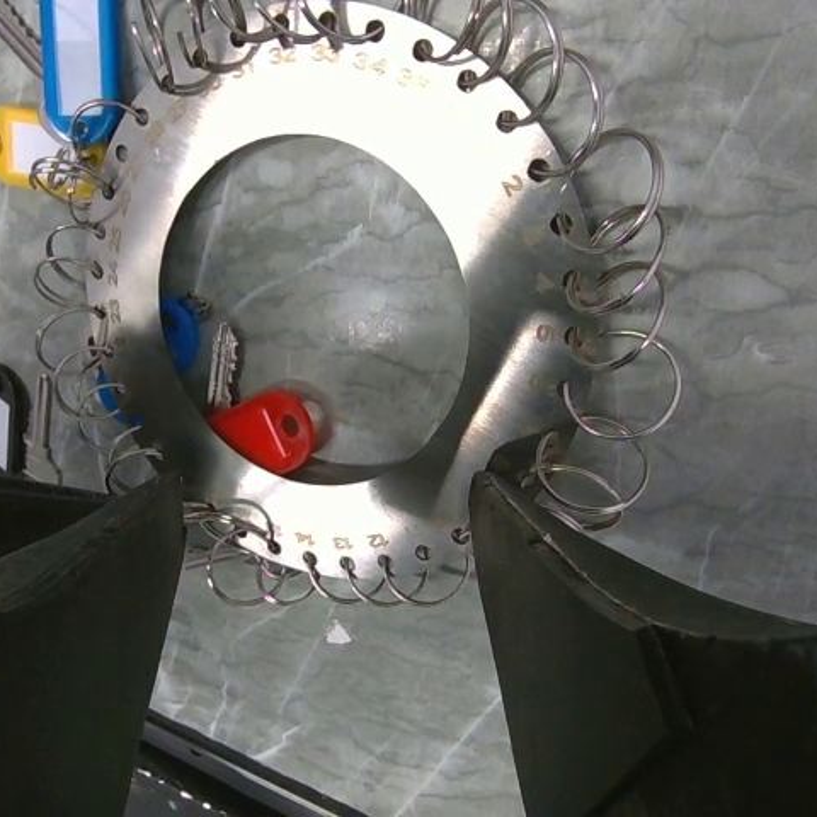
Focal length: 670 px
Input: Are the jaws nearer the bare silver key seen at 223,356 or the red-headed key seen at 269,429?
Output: The red-headed key
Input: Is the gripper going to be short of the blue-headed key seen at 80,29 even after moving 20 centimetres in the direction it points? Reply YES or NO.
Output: NO
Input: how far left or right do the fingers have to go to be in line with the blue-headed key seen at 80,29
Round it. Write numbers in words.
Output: Left by six centimetres
